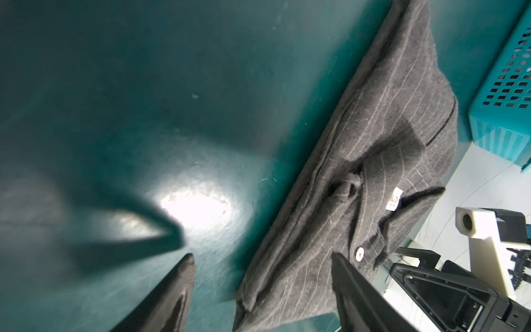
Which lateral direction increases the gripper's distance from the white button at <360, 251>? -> Left
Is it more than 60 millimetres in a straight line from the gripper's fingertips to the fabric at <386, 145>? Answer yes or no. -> Yes
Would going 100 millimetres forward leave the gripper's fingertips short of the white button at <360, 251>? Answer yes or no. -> No
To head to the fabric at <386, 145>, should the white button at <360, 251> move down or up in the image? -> Up
